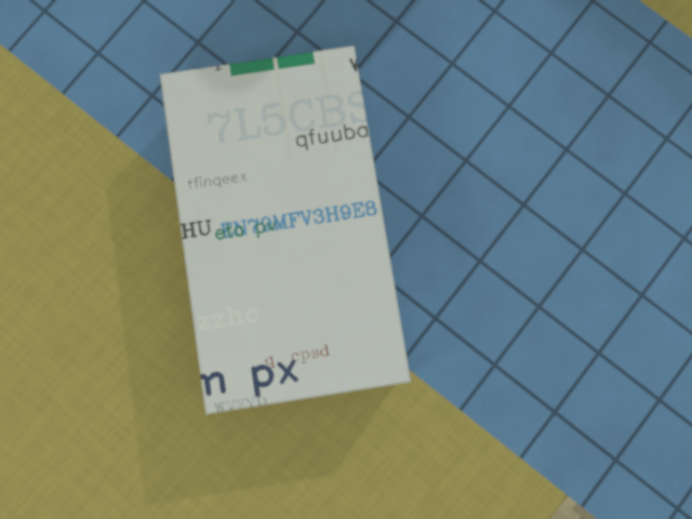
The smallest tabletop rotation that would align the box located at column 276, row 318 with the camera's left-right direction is 81 degrees.
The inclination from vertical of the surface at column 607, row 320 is 90 degrees.
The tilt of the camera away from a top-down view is 8 degrees.
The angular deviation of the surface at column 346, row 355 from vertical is 90 degrees.
